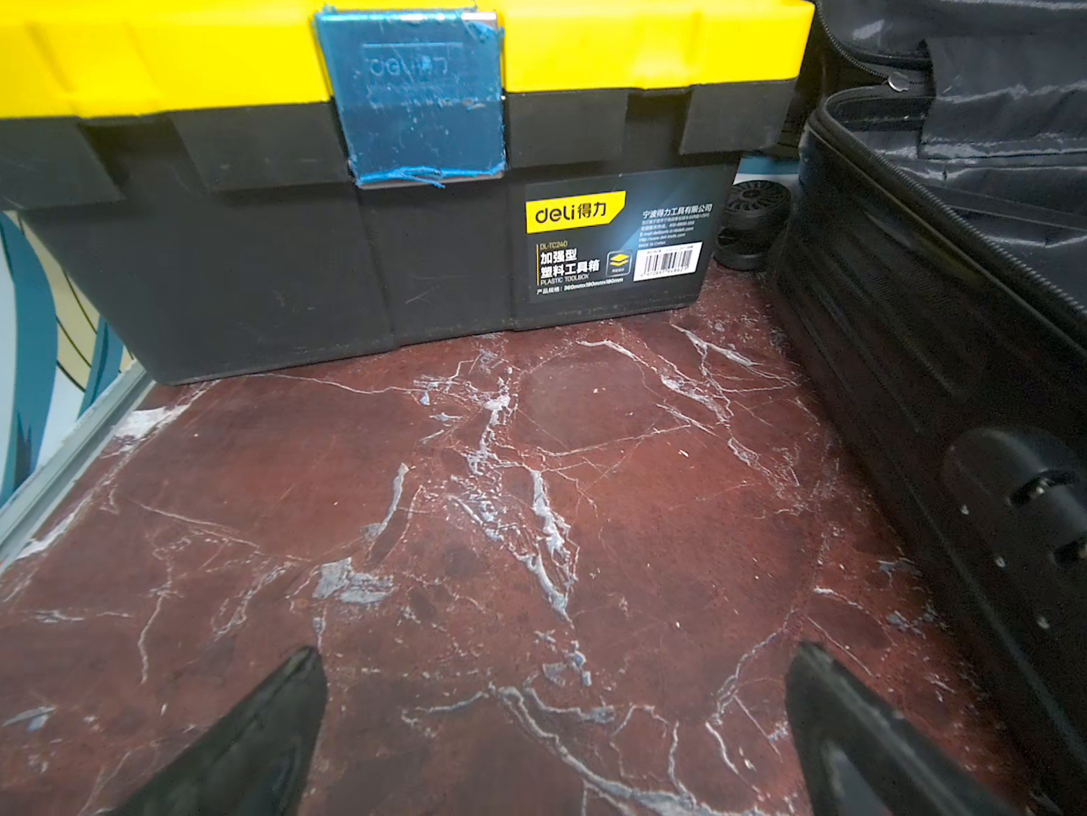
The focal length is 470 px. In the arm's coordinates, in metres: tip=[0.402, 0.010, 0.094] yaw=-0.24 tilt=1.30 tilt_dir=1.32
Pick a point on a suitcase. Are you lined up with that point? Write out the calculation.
Suitcase: pixel (994, 272)
Going straight down, the gripper lands at: (543, 764)
Error right in the picture ~ 0.141 m
Error up in the picture ~ 0.100 m
Picture right, in the arm's axes = (cos(yaw), sin(yaw)) = (cos(-0.24), sin(-0.24)) = (0.971, -0.238)
Picture up, in the arm's axes = (-sin(yaw), cos(yaw)) = (0.238, 0.971)
Move = error right * picture right + error up * picture up = 0.141 * (0.971, -0.238) + 0.100 * (0.238, 0.971) = (0.161, 0.064) m
New position = tip + move = (0.402, 0.010) + (0.161, 0.064) = (0.563, 0.074) m
Distance to move = sqrt(0.161**2 + 0.064**2) = 0.173 m
Lined up (within 0.02 m)? 0.173 >= 0.02, so no
